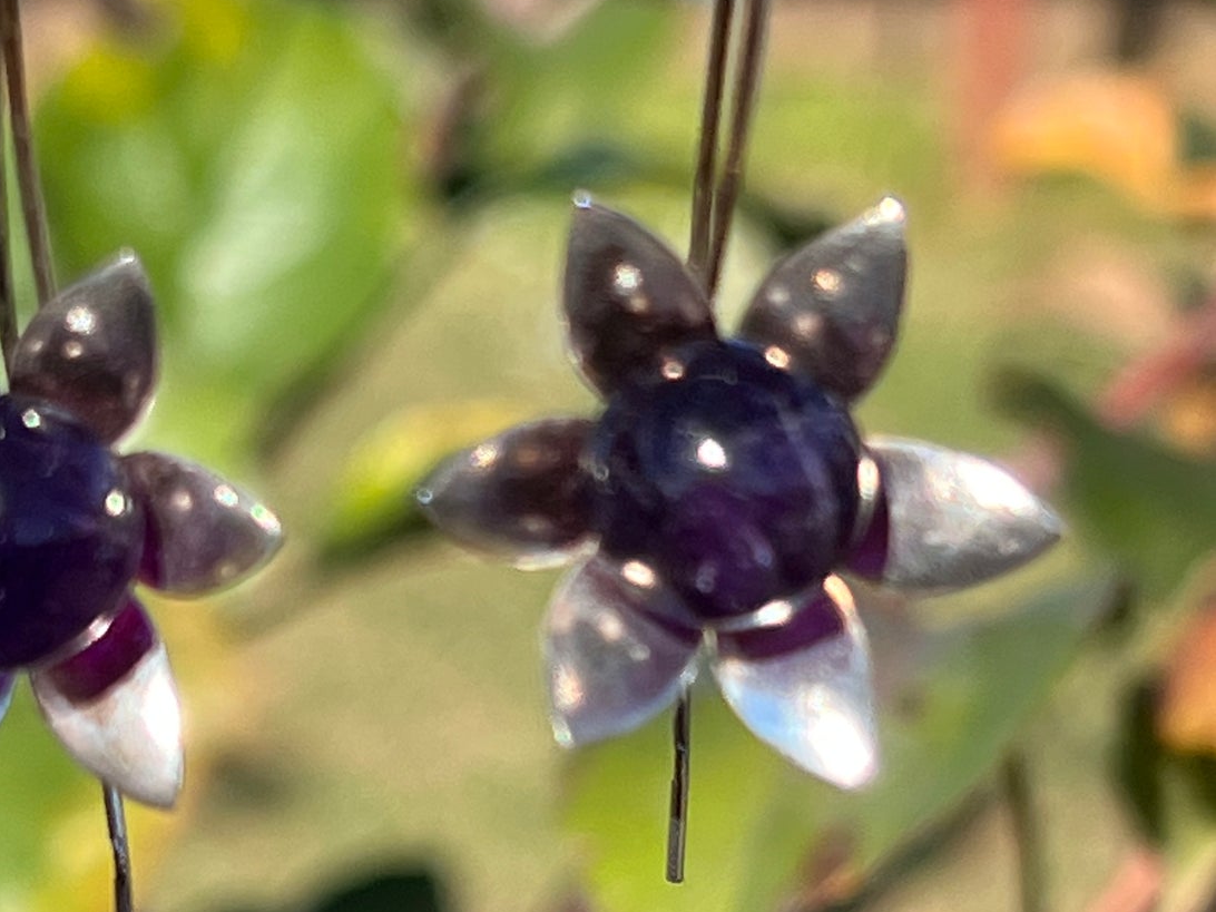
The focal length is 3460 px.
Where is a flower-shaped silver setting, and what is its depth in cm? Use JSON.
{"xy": [734, 491], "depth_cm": 10.7}
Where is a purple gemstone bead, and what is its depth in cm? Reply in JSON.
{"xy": [725, 481], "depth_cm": 10.7}
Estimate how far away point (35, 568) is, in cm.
10.7
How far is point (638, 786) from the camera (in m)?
0.16
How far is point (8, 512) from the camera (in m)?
0.11
